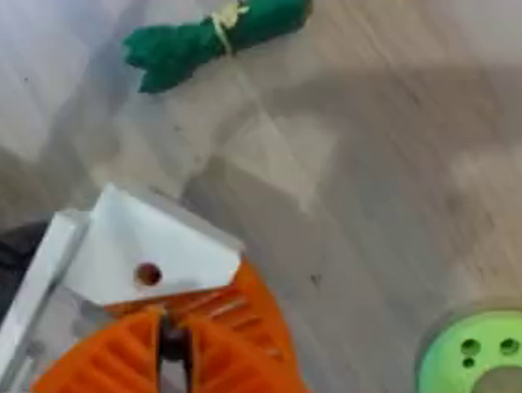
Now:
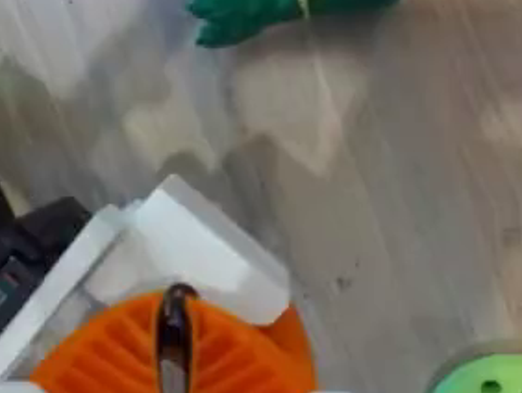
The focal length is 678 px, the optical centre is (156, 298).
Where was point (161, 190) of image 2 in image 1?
[112, 186]
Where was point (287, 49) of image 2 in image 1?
[220, 82]
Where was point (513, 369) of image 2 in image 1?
[487, 325]
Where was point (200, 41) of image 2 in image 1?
[143, 89]
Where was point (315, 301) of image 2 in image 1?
[294, 300]
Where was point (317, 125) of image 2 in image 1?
[260, 141]
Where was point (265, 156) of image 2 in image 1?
[221, 177]
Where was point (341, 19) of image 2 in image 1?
[260, 49]
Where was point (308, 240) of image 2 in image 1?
[274, 245]
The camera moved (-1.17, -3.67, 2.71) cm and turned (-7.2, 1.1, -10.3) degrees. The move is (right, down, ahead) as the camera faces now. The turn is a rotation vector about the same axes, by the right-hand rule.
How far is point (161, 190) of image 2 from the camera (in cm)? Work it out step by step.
Match in image 1: (112, 186)
Lens distortion: small
Corrected for the turn = (112, 186) rotated by (7.2, -1.1, 10.3) degrees = (127, 89)
Parallax in y = 89 - 190 = -101 px
Pixels from centre = 89 - 298 = -209 px
Depth = (focal length * move down - pixels from centre * move ahead) / parallax = (678 * (-3.67) - (-209) * 2.71) / (-101) = (-2488.26 - (-566.39)) / (-101) = -1921.87 / (-101) = 19.0 cm
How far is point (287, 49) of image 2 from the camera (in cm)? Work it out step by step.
Match in image 1: (220, 82)
Lens distortion: small
Corrected for the turn = (220, 82) rotated by (7.2, -1.1, 10.3) degrees = (257, 0)
Parallax in y = 0 - 49 = -49 px
Pixels from centre = 0 - 298 = -298 px
Depth = (focal length * move down - pixels from centre * move ahead) / parallax = (678 * (-3.67) - (-298) * 2.71) / (-49) = (-2488.26 - (-807.58)) / (-49) = -1680.68 / (-49) = 34.3 cm
